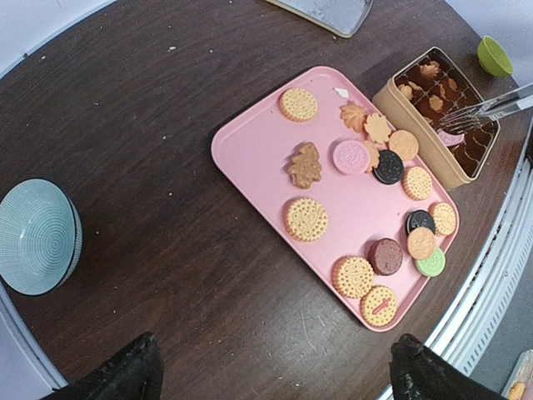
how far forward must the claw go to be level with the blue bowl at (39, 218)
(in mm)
132 mm
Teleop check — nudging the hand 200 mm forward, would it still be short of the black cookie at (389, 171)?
yep
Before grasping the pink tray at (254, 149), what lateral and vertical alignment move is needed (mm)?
left 26 mm / up 18 mm
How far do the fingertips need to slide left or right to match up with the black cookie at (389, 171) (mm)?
right 143 mm
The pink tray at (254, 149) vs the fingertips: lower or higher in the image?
higher
